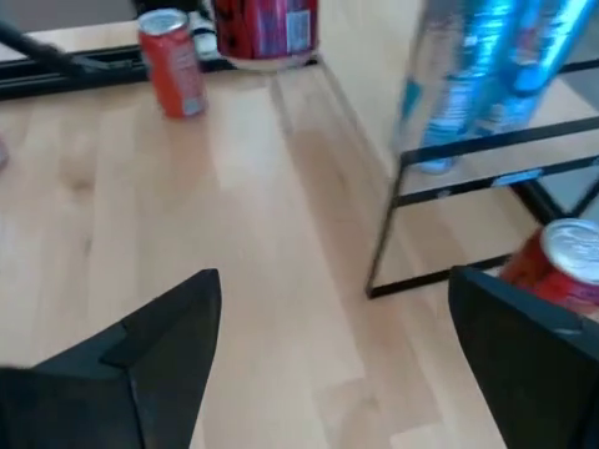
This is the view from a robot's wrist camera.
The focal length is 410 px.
Q1. Depth reading at pixel (408, 359)?
A1. Pixel (408, 359) sits about 35.4 cm away.

Q2. how much further is pixel (346, 82) than pixel (463, 84) from the cam
A2. 11.7 cm more distance.

Q3. Depth ordering question: pixel (151, 183) in front of pixel (548, 238) relative to the camera? (yes/no)
A3. no

Q4. How far from the camera would you say pixel (165, 76) is?
A4. Depth: 48.8 cm.

Q5. Camera-to-pixel (164, 155) range?
A5. I'd estimate 50.7 cm.

